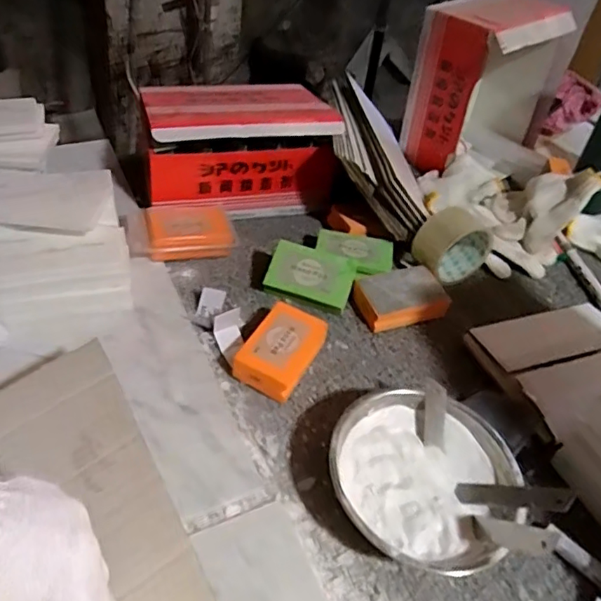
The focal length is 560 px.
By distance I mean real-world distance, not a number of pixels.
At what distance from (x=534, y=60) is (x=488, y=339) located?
0.482 metres

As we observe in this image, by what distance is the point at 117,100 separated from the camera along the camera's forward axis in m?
1.933

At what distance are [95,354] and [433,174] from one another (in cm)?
56.6

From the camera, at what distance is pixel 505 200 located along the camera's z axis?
0.787 metres

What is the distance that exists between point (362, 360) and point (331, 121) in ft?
0.950

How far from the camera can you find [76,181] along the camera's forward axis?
0.611 metres

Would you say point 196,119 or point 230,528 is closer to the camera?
point 230,528

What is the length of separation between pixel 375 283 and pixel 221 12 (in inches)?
56.66

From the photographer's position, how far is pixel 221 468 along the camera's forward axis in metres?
0.480

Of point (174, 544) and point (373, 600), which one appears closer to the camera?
point (174, 544)

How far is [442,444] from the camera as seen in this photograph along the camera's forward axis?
50.3 centimetres

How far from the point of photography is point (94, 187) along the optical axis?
60.4 cm

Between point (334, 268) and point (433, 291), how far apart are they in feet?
0.385

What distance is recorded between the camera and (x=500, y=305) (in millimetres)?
670

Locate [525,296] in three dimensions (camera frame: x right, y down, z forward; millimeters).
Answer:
(271, -9, 692)

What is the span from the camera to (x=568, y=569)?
479mm

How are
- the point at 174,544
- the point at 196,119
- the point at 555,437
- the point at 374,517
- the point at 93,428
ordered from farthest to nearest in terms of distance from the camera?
the point at 196,119
the point at 555,437
the point at 374,517
the point at 93,428
the point at 174,544

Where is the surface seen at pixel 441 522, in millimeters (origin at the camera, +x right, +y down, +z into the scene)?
(107, 166, 459)

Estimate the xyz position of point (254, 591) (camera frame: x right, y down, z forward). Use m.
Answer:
(-0.034, 0.204, 0.428)

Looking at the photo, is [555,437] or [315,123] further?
[315,123]

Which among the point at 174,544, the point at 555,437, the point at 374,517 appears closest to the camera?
the point at 174,544

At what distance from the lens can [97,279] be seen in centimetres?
56.3

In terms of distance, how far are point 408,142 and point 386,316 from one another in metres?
0.360
